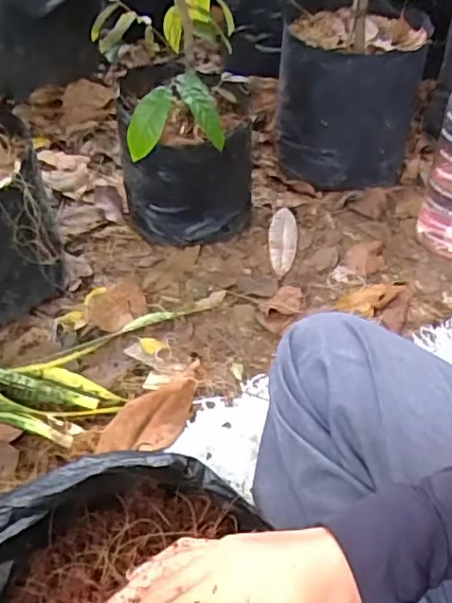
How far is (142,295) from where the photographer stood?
818mm

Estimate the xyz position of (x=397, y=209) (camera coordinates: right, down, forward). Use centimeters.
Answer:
(29.0, -15.6, 100.2)

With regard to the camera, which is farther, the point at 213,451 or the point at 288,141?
the point at 288,141

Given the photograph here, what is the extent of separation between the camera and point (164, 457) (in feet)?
1.602

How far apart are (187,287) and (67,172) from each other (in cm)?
34.4

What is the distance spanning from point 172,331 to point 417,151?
0.640m

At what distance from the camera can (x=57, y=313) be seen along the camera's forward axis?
0.789 meters

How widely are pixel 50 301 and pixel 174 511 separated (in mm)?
370

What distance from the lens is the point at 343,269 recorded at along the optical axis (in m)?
0.867

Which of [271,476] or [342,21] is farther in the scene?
[342,21]

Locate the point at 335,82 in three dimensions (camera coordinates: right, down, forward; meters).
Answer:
(0.161, -0.323, 0.874)

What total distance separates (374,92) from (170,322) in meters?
0.468

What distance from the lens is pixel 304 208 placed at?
0.976 metres

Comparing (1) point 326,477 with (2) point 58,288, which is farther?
(2) point 58,288

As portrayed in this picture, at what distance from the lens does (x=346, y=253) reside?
2.926ft

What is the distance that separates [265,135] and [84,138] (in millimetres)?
329

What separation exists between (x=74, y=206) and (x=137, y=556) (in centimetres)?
64.4

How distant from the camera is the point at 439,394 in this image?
19.75 inches

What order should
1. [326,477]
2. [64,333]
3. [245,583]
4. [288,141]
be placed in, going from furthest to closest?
[288,141], [64,333], [326,477], [245,583]

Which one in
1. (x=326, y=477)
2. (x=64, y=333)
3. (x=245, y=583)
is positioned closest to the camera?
(x=245, y=583)

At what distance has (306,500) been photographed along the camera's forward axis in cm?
50.8

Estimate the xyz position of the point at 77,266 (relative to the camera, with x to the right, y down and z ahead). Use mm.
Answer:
(-211, -50, 874)

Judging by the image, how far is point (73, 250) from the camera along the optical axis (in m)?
0.899
